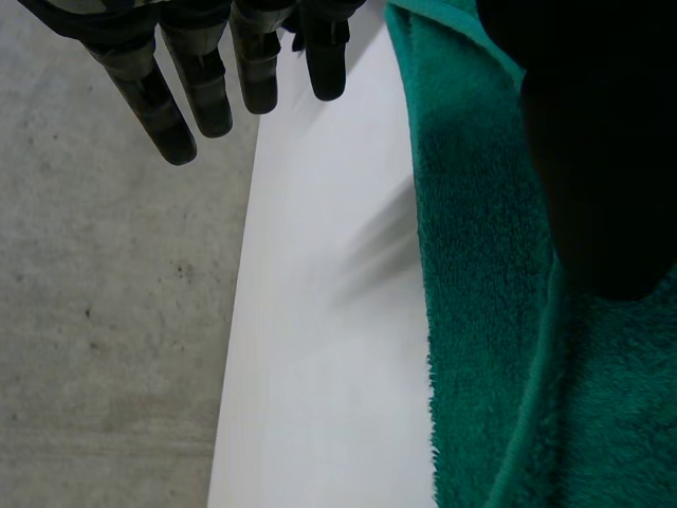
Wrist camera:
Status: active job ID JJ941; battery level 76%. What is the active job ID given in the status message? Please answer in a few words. JJ941
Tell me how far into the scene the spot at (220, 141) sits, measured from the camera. I'd estimate 0.665 m.
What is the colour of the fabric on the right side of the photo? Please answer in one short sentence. The fabric is teal green.
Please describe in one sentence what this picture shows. A robotic hand with dark fingers is positioned above a white surface on which a green towel rests, with a grey floor visible to the left.
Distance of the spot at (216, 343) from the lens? Roughly 0.538 m from the viewpoint.
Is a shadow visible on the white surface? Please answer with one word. Yes
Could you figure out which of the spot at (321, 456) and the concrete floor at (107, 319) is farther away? It would be the concrete floor at (107, 319).
